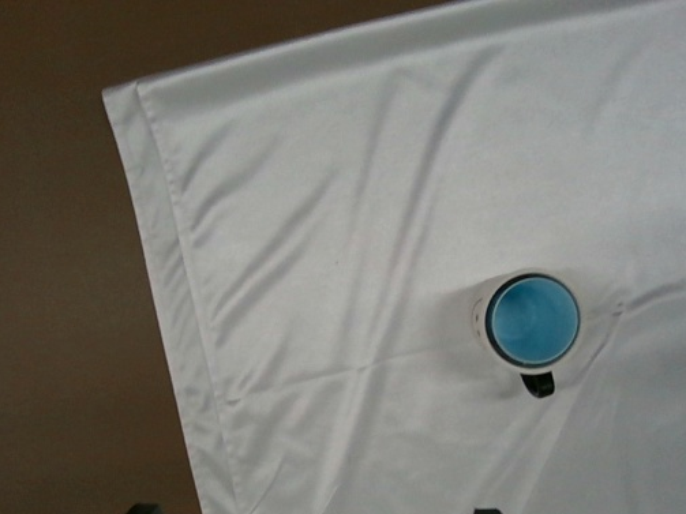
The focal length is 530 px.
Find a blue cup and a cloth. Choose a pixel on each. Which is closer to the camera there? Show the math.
Blue cup: at (533, 318), depth ≈ 49.4 cm
Cloth: at (362, 206), depth ≈ 55.3 cm
Depths: 49.4 < 55.3
Closer: blue cup
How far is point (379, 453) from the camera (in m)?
0.575
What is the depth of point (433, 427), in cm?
57.1
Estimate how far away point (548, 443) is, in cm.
56.7
